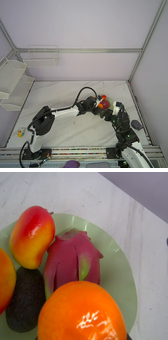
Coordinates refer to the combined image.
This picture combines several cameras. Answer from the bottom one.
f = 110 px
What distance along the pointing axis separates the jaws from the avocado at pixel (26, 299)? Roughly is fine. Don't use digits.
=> Five centimetres
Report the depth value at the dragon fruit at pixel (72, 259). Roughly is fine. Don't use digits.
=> Fourteen centimetres
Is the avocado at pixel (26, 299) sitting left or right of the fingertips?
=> Left
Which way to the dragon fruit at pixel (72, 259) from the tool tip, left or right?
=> Left
